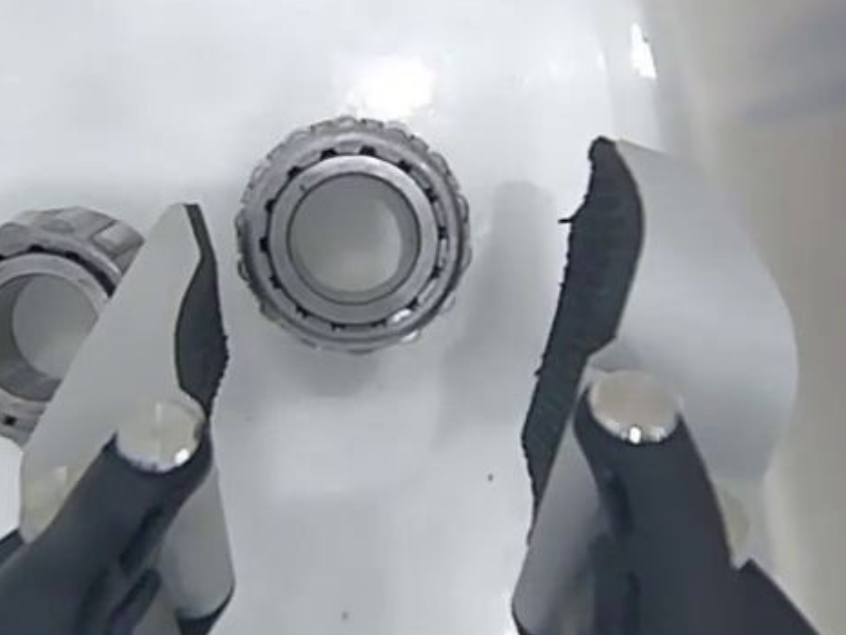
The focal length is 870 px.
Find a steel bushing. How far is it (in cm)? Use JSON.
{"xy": [353, 225], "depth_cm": 14.0}
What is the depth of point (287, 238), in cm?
13.4
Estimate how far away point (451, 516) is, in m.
0.148
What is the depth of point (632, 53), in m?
0.145
